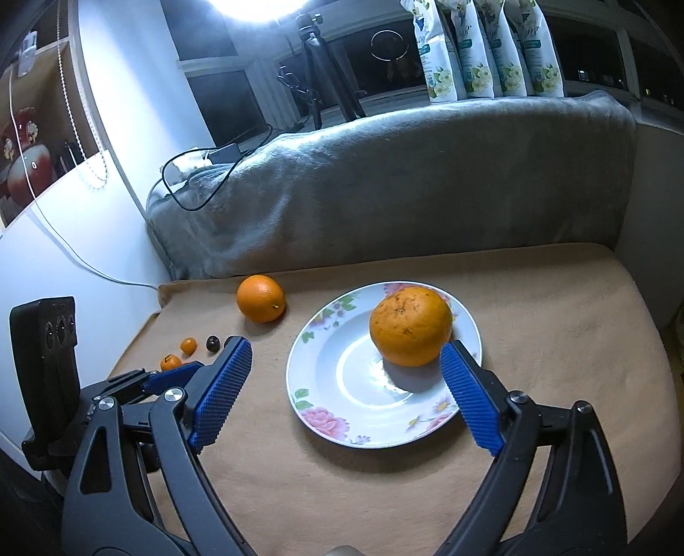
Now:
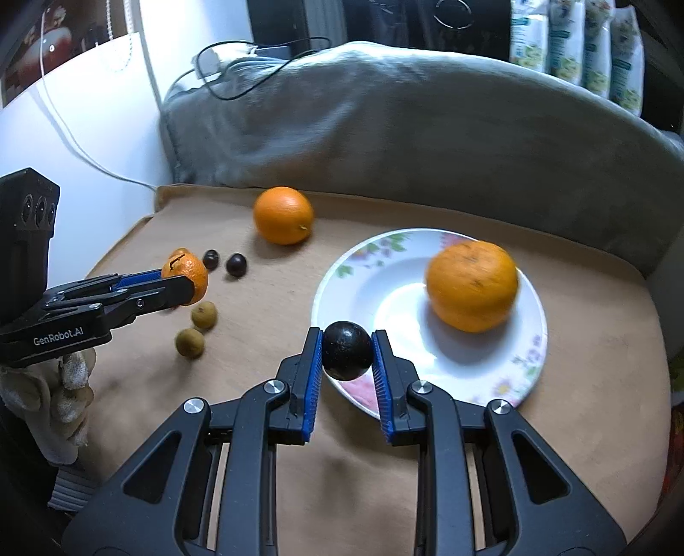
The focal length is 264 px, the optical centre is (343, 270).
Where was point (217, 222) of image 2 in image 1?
[213, 311]
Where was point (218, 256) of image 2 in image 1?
[218, 340]
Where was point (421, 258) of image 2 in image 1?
[369, 311]
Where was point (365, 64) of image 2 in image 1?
[287, 159]
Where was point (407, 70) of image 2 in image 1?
[319, 155]
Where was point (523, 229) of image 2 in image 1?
[465, 255]
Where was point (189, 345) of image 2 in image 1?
hidden
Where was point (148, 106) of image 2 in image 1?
[133, 215]
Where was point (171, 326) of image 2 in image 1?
hidden
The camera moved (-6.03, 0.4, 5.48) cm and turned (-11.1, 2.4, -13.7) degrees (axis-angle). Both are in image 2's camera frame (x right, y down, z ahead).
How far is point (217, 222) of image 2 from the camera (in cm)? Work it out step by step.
In image 1: (213, 311)
Lens distortion: too large to triangulate
Estimated depth ≈ 35.4 cm
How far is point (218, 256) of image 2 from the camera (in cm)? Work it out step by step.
In image 1: (218, 340)
Lens distortion: too large to triangulate
Estimated depth ≈ 29.1 cm
